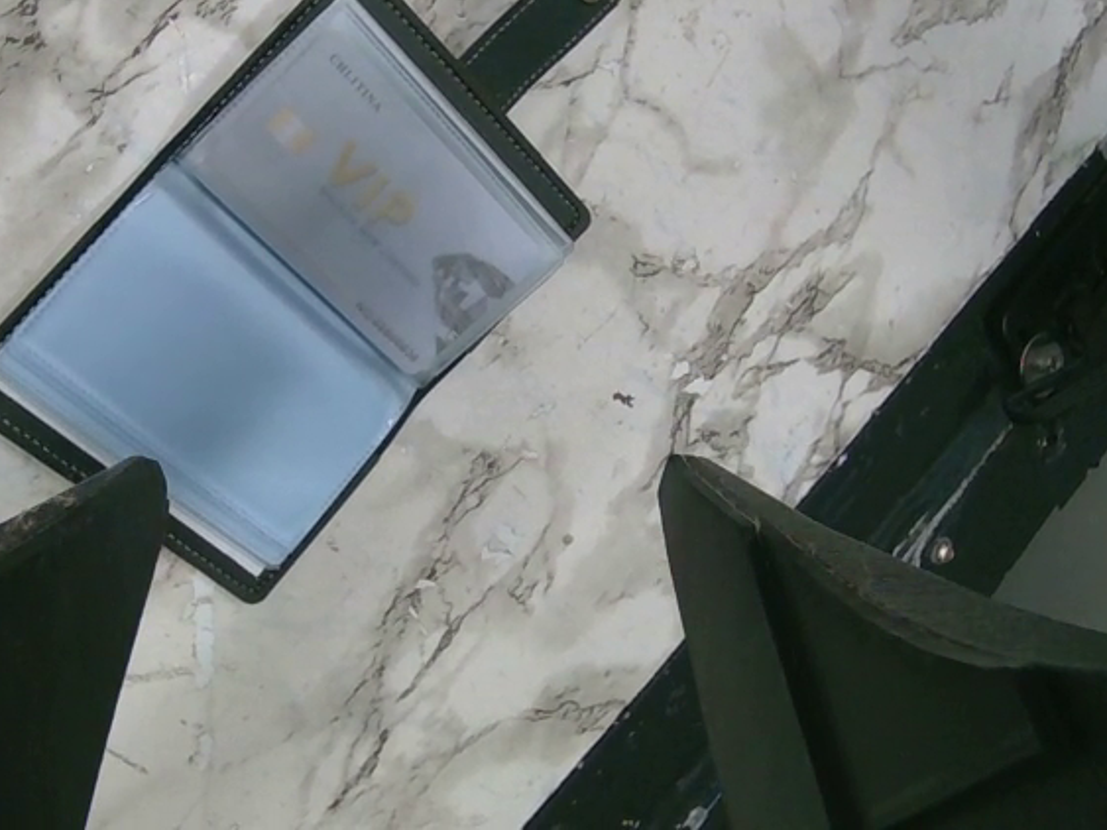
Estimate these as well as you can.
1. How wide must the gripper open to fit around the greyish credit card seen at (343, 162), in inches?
2.4 inches
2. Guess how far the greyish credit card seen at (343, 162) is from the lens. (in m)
0.229 metres
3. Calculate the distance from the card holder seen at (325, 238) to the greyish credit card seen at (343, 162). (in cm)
2.2 centimetres
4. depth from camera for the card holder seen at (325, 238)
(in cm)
23.6 centimetres
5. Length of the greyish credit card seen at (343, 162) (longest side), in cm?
9.3 centimetres
